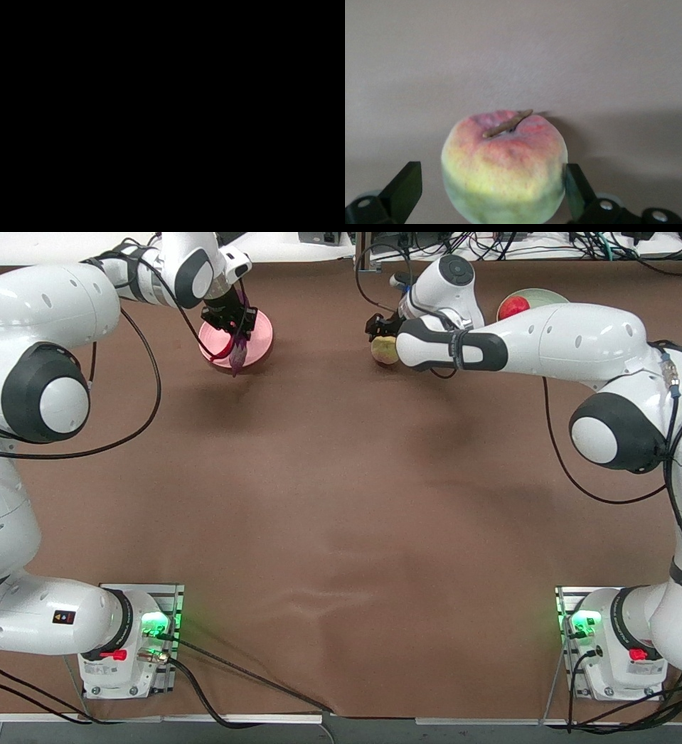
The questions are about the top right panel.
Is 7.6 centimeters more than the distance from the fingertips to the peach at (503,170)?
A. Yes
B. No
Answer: A
